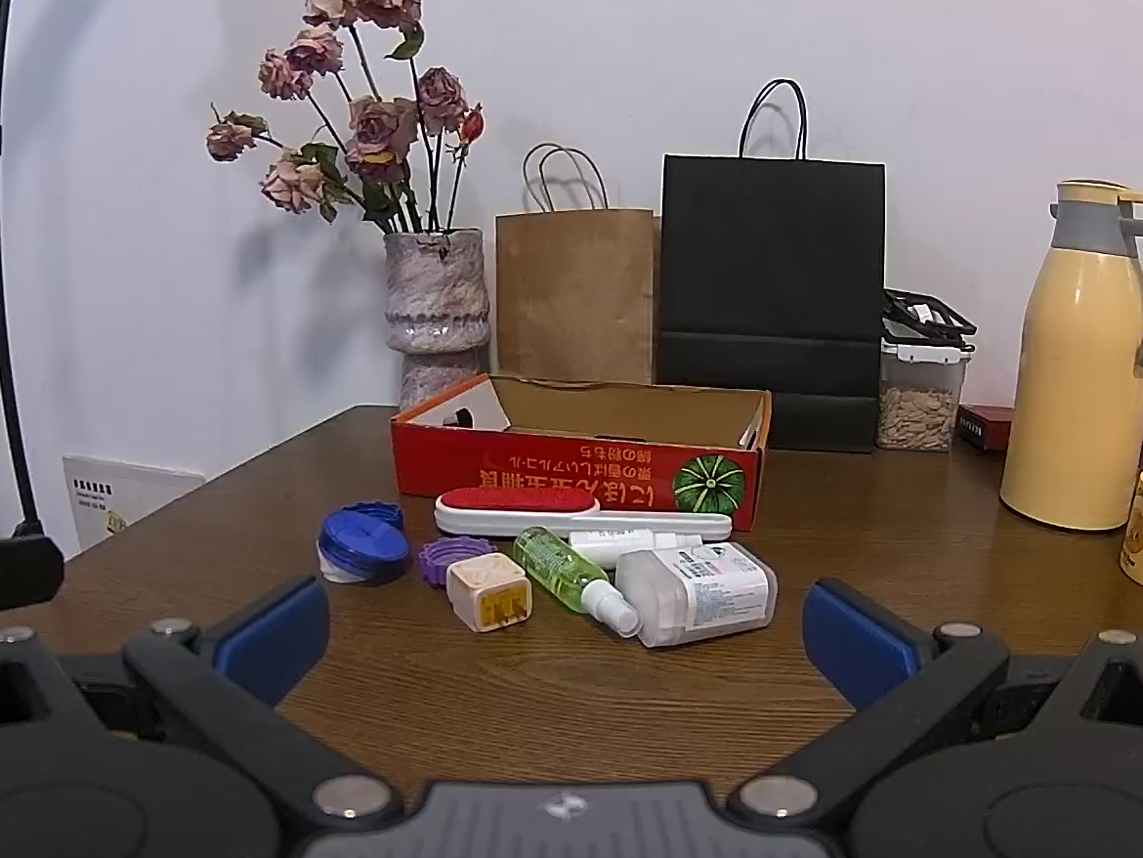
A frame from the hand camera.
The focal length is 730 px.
<question>Should a centred tool travel away from or towards the right side of the frame to grab the blue-lidded white jar?
Options: away from | towards</question>
<answer>away from</answer>
<question>Two boxes are each made to snugly fit one item, the yellow thermos or the blue-lidded white jar. Which box is made for the blue-lidded white jar, the bigger box or the smaller box?
Options: the bigger box | the smaller box</question>
<answer>the smaller box</answer>
<question>With pixel x growing to the right, is the x of the blue-lidded white jar minus the x of the yellow thermos negative or positive?
Options: positive | negative</question>
<answer>negative</answer>
<question>If the image's left-right axis were reversed, which side of the yellow thermos would the cream cube plug be on: left or right?
Options: right | left</question>
<answer>right</answer>
<question>If the items were listed from top to bottom as they appear in the image, would the yellow thermos come after the cream cube plug?
Options: yes | no</question>
<answer>no</answer>
<question>If both sat the same distance from one lamp, which of the blue-lidded white jar or the yellow thermos would cast the larger shadow?
Options: the yellow thermos | the blue-lidded white jar</question>
<answer>the yellow thermos</answer>
